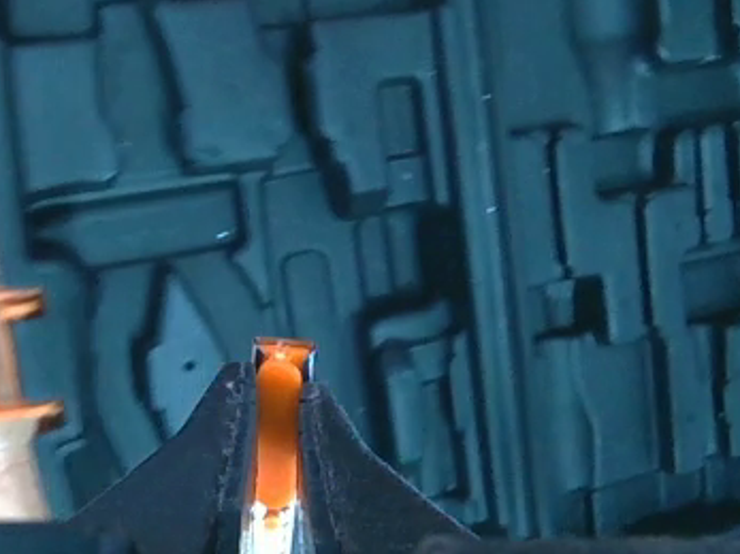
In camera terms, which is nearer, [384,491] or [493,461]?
[384,491]

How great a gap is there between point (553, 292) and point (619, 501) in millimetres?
87

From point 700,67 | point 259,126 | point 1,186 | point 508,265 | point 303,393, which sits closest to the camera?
point 303,393

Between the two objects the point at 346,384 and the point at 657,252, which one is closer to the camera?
the point at 346,384

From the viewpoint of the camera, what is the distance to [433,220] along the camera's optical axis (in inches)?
10.88

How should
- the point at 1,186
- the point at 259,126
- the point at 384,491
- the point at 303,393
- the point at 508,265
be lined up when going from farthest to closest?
the point at 508,265 > the point at 259,126 > the point at 1,186 > the point at 303,393 > the point at 384,491

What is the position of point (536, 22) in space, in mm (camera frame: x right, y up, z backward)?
(56, 86, -291)

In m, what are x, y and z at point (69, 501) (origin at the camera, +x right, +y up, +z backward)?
(-0.082, -0.061, -0.218)

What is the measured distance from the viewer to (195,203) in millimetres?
251

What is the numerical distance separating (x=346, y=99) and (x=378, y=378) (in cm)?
8.8

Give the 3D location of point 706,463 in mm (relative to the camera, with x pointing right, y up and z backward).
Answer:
(132, -74, -340)

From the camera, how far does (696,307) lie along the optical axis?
1.096ft

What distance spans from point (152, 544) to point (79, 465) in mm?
161

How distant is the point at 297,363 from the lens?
0.144 m

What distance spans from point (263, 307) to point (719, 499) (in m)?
0.208

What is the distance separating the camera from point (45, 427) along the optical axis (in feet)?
0.714

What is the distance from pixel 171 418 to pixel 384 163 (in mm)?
100

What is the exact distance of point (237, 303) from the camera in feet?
0.844

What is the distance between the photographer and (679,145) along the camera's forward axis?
316 mm

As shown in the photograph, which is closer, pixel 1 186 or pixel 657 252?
pixel 1 186

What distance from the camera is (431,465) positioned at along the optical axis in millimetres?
281

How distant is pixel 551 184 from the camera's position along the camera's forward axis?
291 mm

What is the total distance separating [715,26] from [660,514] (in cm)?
18.7
